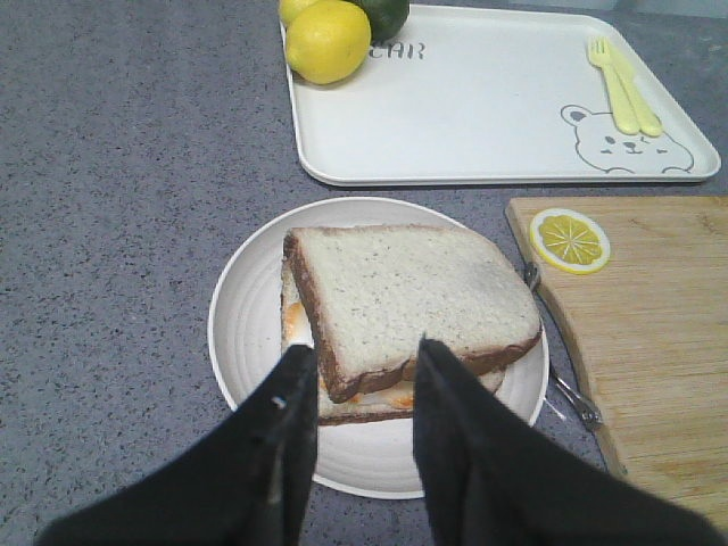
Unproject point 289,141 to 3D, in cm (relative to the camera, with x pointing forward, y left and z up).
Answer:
(45.4, 6.1, 8.6)

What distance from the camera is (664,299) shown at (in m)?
0.384

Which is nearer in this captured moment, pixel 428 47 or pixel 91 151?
pixel 91 151

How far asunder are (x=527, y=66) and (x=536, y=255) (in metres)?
0.270

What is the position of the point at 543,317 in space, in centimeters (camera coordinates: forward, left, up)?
(37.8, -12.0, -4.7)

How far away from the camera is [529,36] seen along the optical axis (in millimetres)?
617

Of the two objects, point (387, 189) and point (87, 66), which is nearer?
point (387, 189)

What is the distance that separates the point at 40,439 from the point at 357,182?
25.7cm

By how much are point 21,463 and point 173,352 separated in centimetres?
8.8

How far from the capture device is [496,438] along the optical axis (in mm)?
78

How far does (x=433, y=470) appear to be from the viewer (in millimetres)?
98

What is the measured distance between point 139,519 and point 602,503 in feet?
0.168

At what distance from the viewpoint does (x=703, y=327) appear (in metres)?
0.374

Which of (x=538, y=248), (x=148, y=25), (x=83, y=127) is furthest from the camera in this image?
(x=148, y=25)

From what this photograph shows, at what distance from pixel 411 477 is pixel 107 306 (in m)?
0.202

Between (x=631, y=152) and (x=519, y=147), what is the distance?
0.107 metres

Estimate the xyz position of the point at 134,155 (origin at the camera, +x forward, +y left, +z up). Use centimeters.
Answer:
(41.9, 17.2, 6.9)

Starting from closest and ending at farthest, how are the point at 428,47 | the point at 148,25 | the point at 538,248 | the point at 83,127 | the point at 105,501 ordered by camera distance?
the point at 105,501, the point at 538,248, the point at 83,127, the point at 148,25, the point at 428,47

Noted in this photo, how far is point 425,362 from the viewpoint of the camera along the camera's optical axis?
0.354 feet

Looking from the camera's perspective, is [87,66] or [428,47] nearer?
[87,66]

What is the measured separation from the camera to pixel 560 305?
1.211 feet

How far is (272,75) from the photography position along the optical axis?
0.506 meters

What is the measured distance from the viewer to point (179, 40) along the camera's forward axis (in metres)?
0.521
